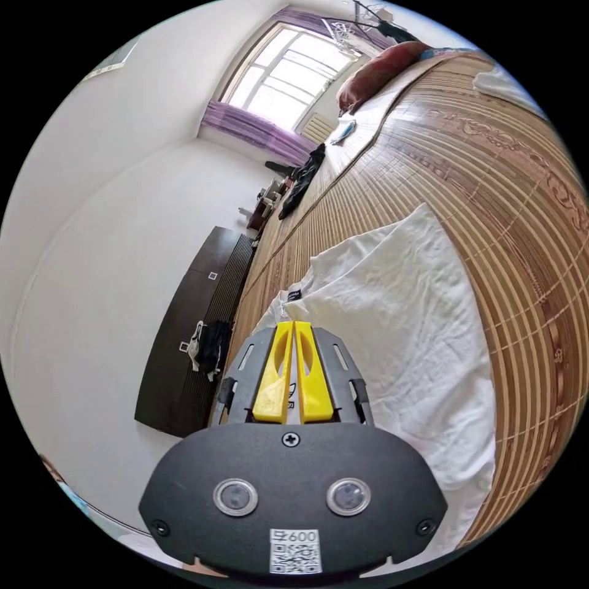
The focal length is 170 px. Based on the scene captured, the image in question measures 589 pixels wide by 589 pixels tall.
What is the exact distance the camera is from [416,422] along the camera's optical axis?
122mm

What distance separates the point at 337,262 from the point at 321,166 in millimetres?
831

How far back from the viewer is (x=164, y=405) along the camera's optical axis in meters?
1.151

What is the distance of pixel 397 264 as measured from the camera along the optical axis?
21.4cm

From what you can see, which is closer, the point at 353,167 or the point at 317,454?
the point at 317,454

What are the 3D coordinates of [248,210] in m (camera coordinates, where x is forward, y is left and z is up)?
(2.484, 0.735, 1.470)

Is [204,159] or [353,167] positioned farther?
[204,159]

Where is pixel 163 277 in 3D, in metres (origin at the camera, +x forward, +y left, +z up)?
(1.615, 1.487, 0.292)

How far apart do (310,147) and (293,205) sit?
3633 millimetres

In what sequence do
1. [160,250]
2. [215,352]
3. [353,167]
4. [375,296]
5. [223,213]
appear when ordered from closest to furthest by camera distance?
1. [375,296]
2. [353,167]
3. [215,352]
4. [160,250]
5. [223,213]

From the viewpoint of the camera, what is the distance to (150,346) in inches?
51.56

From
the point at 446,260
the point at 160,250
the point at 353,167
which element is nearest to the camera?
the point at 446,260

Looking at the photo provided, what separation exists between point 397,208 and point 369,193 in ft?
0.395

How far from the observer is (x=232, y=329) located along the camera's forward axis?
4.161ft

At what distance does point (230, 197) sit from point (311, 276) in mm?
3046

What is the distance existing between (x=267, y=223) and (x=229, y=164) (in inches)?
95.97

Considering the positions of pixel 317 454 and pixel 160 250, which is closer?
pixel 317 454

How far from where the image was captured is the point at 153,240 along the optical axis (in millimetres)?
1655

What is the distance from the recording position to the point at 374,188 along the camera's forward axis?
31.0 centimetres

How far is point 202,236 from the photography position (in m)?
2.061

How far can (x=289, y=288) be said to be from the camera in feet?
1.691

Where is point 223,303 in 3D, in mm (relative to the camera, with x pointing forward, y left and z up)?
(1805, 781, -5)

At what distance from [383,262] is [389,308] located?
0.074 m
